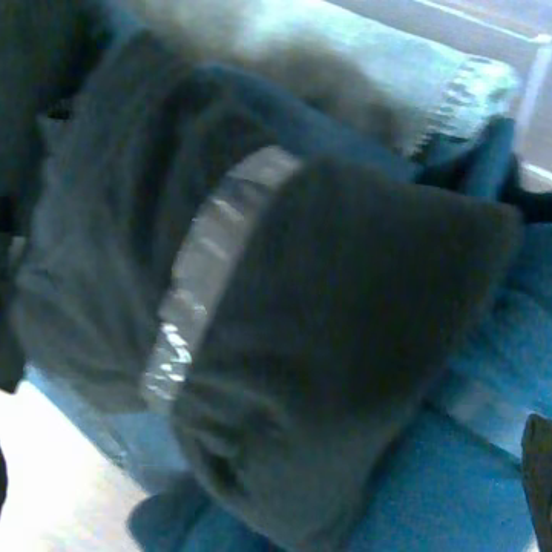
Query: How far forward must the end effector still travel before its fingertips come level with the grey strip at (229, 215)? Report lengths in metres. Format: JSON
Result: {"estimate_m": 0.067}
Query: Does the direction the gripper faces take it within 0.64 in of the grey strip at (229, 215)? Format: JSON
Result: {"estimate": false}
